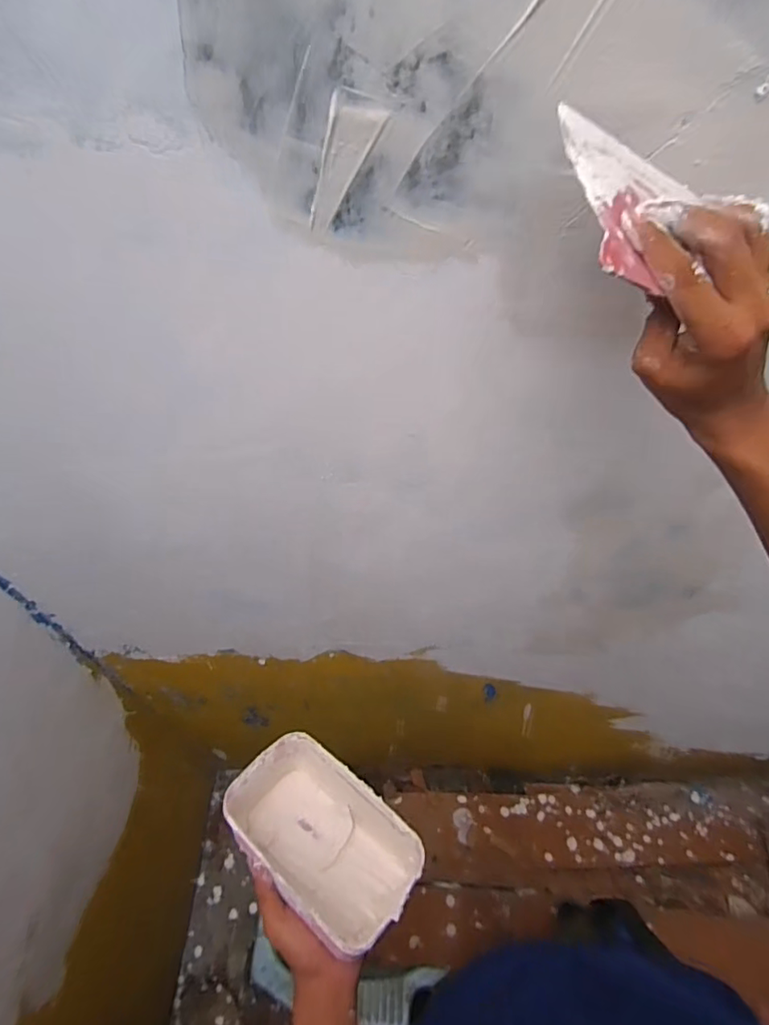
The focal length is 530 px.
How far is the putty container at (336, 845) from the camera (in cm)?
53.1
